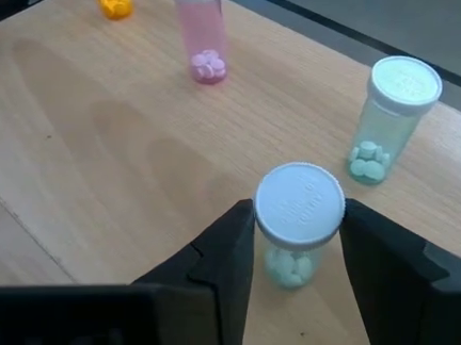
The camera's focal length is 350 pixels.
[request] how far away is the teal bottle at (295,226) from the camera in this shot
Report lengths in m. A rough figure will do.
[reply] 0.10 m.
